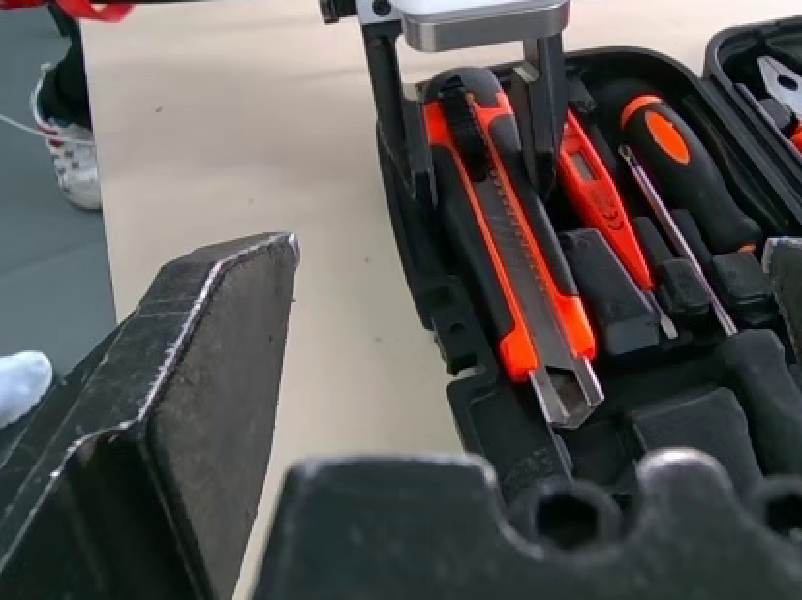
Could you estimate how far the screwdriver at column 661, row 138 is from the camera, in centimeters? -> About 29.4cm from the camera.
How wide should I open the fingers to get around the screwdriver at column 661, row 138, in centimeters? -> 2.2cm or so.
